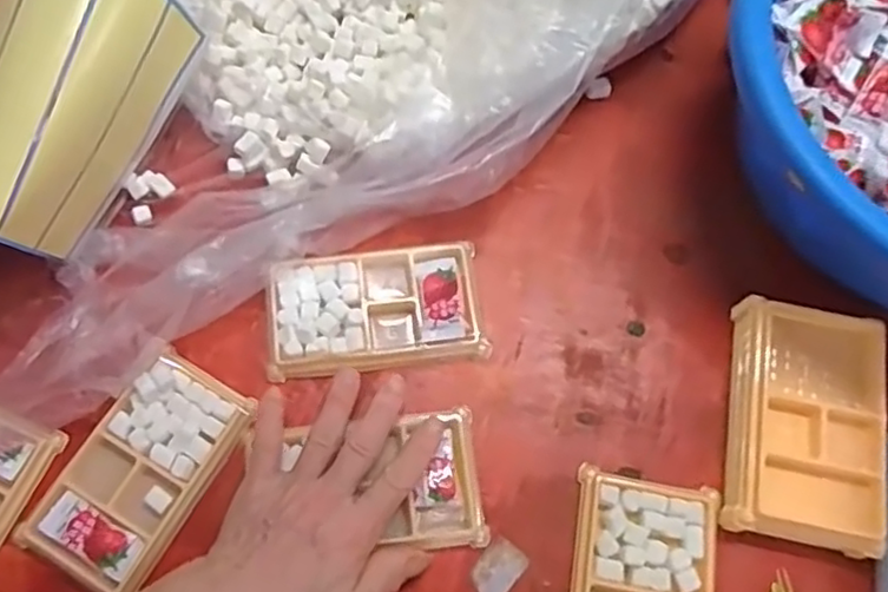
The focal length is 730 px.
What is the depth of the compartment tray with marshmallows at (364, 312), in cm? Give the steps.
Edges: (268, 325), (477, 300)
Physical size ≈ 13.3 cm
Size in pixels = √((477 − 268)² + (325 − 300)²) = 210 px
Depth = focal length × physical size / size in pixels = 730 × 13.3 / 210 = 46.2 cm
